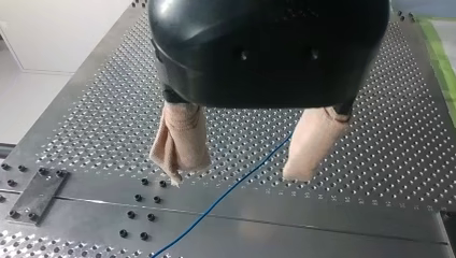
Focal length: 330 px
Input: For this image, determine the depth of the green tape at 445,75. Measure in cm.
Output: Somewhere near 71.4 cm.
